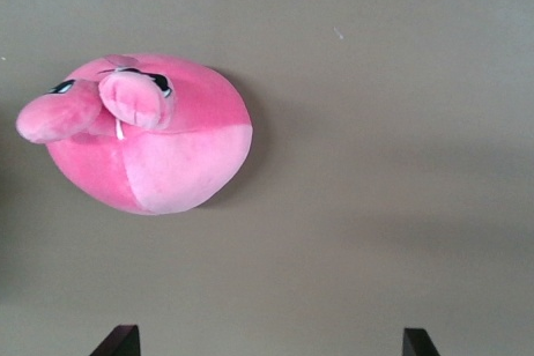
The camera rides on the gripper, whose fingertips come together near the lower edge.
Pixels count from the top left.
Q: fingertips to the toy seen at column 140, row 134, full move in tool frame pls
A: 4.7 in to the left / 2.8 in up / 7.9 in forward
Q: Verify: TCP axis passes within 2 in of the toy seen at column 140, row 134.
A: No
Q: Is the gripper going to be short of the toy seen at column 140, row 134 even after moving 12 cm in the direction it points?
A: Yes
